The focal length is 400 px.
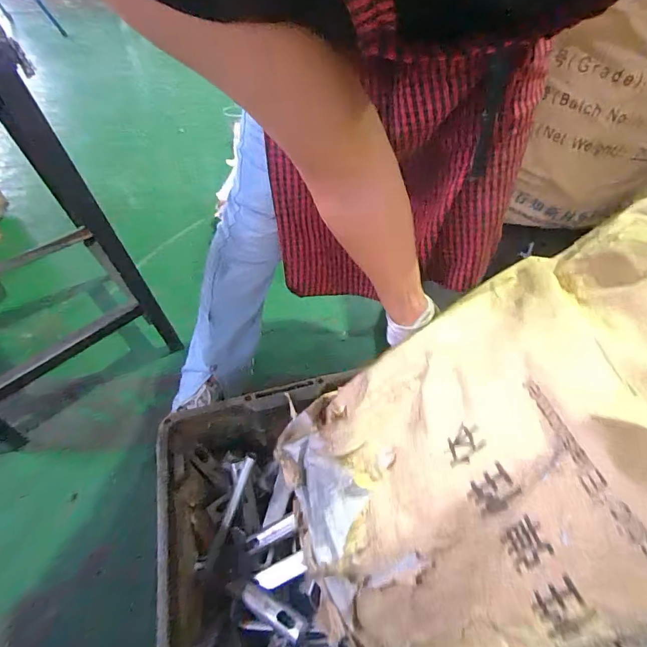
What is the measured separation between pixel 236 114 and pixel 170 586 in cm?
162.3

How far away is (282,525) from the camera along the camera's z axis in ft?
2.00

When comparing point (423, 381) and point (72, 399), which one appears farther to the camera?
point (72, 399)

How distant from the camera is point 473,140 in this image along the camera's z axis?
1.447 feet

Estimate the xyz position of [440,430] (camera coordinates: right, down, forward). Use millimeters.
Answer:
(122, 109, 404)

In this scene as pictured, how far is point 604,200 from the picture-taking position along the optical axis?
0.61 m

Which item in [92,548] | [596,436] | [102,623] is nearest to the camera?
[596,436]

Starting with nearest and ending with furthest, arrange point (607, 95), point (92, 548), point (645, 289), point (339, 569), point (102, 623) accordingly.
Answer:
point (645, 289), point (339, 569), point (607, 95), point (102, 623), point (92, 548)

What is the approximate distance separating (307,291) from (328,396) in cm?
17.9

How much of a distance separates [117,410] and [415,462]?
663 mm

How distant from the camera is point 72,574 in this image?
2.156ft

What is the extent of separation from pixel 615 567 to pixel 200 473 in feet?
1.87

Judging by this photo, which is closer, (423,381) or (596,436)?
(596,436)

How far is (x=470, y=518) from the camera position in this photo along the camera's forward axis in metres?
0.36

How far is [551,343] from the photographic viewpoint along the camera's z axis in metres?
0.35

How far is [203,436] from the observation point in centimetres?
69.4

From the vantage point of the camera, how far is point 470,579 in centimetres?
35.9

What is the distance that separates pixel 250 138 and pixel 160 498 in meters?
0.50

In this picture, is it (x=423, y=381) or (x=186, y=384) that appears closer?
(x=423, y=381)

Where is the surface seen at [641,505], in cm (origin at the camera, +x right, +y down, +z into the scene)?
(22.1, 12.6, 26.4)

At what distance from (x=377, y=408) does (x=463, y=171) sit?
30.7 centimetres

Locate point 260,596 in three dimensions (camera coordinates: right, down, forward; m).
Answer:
(-0.082, 0.368, 0.565)

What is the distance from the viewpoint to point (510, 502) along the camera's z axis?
34.2cm
